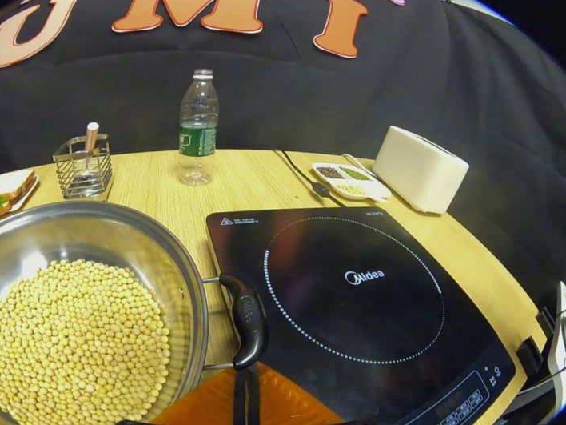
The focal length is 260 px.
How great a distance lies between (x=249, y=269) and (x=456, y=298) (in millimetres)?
237

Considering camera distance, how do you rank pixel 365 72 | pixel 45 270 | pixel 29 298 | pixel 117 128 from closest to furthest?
pixel 29 298 < pixel 45 270 < pixel 117 128 < pixel 365 72

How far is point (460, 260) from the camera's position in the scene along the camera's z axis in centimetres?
39.5

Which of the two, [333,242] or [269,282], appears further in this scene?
[333,242]

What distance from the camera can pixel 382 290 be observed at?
21.9cm

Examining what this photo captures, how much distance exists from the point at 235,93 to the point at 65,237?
20.78 inches

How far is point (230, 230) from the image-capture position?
24.9 centimetres

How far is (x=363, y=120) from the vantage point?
2.374 feet

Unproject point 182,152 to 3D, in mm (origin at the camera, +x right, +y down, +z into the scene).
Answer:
(-162, -118, 393)

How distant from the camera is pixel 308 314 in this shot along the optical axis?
181 millimetres

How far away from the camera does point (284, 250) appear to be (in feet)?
0.782

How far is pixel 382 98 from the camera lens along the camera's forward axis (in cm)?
68.2

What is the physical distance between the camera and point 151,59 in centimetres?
44.6

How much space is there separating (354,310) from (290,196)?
0.286 metres

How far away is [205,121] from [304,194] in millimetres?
224

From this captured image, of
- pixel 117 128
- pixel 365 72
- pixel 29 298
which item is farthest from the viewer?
pixel 365 72

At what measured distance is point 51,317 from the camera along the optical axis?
5.40 inches

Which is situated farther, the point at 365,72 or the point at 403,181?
the point at 365,72

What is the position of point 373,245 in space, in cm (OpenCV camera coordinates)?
(10.5, 3.9, 27.8)

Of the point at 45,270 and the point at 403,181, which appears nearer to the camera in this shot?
the point at 45,270

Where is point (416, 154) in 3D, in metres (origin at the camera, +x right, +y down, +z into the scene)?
(0.291, -0.149, 0.491)

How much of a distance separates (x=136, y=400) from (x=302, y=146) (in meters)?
0.724

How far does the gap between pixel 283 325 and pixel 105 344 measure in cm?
14.5
